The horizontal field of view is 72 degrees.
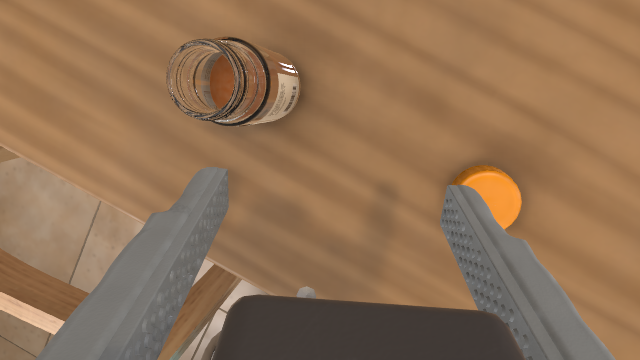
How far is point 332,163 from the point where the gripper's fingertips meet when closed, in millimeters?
119

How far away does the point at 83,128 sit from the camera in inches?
12.27

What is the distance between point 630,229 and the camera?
263 millimetres

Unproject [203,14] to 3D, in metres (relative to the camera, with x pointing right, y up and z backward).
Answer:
(-0.074, 0.105, -0.283)

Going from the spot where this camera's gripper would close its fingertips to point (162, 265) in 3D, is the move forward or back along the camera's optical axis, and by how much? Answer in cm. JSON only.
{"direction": "back", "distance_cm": 6.1}

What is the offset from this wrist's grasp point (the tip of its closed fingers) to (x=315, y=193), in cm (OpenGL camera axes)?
(-0.9, -0.3, -12.3)

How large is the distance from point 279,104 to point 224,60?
37 mm

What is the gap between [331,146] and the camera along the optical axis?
0.932ft

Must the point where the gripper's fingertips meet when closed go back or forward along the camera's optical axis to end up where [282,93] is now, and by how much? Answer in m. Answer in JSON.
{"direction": "forward", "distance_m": 0.067}

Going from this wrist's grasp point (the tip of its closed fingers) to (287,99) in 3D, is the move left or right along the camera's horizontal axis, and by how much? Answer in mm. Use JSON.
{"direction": "left", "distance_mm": 24}

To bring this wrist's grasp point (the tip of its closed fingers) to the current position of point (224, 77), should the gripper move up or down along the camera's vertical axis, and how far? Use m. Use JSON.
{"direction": "up", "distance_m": 0.061}

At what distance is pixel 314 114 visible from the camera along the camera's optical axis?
0.927ft

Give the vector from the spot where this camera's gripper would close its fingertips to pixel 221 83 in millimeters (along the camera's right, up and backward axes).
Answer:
(-59, 58, -69)

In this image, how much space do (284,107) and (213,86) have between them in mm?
41

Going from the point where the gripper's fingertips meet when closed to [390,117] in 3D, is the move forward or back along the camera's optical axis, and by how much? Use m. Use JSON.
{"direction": "forward", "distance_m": 0.106}

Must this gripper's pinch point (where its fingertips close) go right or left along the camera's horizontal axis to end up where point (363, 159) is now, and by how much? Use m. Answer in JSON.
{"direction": "right", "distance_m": 0.022}

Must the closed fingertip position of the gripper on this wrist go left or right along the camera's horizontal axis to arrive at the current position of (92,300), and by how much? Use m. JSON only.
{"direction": "left", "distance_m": 0.054}

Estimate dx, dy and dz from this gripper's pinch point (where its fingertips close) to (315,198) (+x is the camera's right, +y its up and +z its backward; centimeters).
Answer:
(-0.9, -0.6, -12.4)

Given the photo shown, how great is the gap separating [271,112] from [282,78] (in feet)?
0.061

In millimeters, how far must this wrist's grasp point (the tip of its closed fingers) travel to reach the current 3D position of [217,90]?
107
